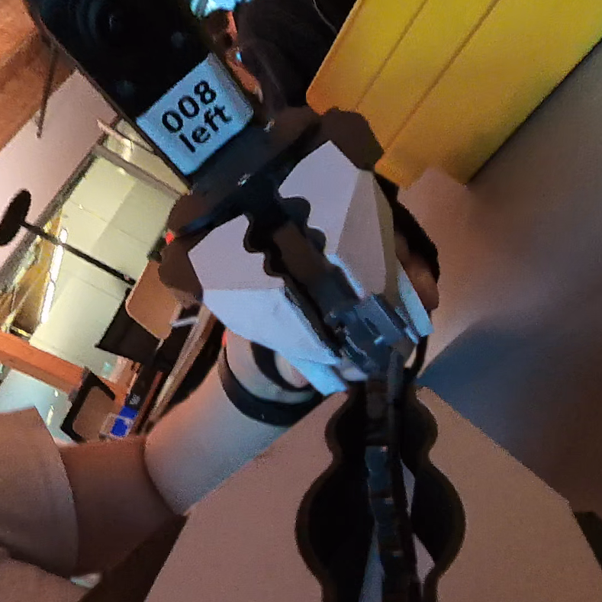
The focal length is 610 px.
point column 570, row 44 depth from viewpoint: 12 inches
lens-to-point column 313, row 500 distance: 4 inches
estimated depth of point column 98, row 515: 18 inches
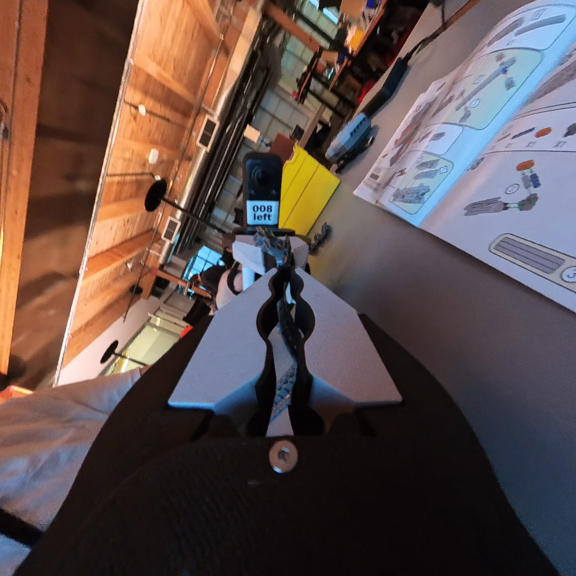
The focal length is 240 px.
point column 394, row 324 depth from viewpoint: 6 inches
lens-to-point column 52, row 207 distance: 116 inches
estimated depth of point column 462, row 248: 5 inches
